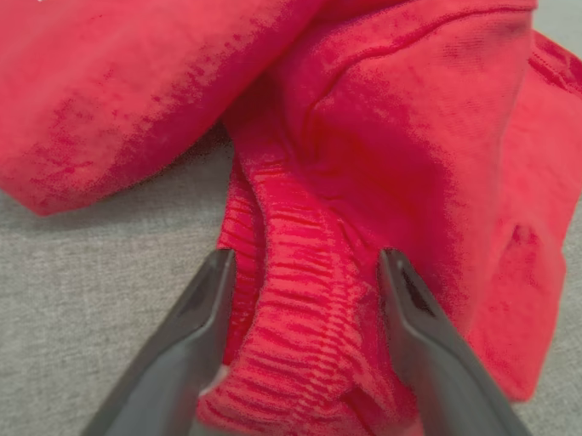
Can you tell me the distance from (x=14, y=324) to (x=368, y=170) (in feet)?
0.318

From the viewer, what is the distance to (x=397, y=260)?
0.097m

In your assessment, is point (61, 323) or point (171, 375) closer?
point (171, 375)

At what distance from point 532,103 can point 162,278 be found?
191 millimetres

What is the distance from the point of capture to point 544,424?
0.405 ft

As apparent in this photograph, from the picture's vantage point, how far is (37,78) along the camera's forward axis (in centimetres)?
10.9

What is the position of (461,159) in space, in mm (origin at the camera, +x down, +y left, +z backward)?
(-13, -39, -94)

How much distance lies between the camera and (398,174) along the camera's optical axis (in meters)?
0.102

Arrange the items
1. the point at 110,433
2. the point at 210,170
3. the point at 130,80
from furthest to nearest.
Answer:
1. the point at 210,170
2. the point at 130,80
3. the point at 110,433

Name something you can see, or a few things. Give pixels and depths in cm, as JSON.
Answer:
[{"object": "ribbed waistband", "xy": [294, 346], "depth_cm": 8.6}]

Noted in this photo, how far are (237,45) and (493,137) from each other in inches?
2.55

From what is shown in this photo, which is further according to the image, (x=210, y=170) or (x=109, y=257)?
(x=210, y=170)

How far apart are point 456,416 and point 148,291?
0.083m

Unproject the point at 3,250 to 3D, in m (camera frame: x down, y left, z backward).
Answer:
(0.009, 0.078, -0.111)

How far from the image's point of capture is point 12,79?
0.112 metres

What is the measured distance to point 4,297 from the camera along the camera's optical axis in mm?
104

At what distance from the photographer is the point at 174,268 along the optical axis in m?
0.120

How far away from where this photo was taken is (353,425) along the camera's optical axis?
0.089 meters
